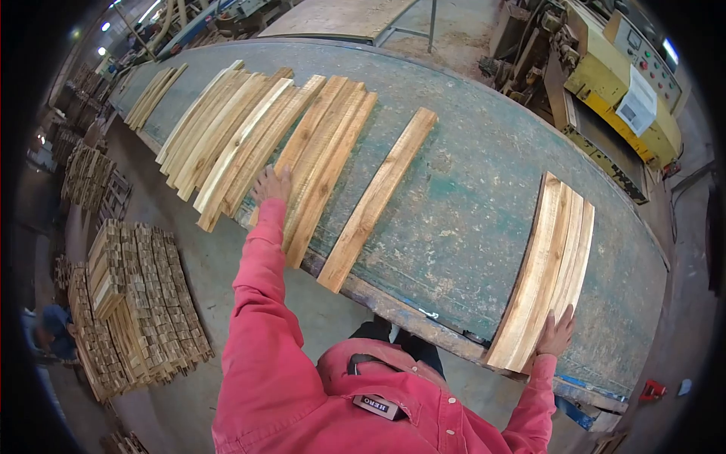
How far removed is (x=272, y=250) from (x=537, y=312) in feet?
1.985

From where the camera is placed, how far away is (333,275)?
0.491 meters

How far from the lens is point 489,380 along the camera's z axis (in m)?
1.043

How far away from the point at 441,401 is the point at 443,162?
0.517 m

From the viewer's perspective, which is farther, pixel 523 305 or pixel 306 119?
pixel 306 119

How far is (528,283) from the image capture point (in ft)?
1.458

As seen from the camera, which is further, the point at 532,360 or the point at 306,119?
the point at 306,119

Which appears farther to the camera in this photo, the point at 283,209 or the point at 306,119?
the point at 306,119

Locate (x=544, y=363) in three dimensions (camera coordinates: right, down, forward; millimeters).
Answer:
(395, 284, 354)

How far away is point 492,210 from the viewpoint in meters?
0.508

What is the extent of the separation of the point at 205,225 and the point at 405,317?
0.584 m

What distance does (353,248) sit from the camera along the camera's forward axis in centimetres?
50.0

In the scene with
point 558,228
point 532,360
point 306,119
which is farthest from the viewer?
point 306,119

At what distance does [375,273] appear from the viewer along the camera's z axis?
1.679ft

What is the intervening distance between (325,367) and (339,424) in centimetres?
24.7

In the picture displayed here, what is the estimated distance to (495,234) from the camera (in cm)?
49.9

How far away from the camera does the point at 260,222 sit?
42.5cm

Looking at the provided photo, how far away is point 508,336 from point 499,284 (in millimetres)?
128

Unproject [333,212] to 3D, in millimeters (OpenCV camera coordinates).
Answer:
(-84, -60, 545)

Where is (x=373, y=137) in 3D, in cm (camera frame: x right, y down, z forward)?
(1.1, -26.1, 57.1)

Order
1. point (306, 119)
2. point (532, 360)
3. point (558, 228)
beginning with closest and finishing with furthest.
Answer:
point (532, 360) < point (558, 228) < point (306, 119)

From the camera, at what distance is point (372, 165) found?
1.810 feet

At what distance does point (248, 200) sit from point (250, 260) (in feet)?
0.928
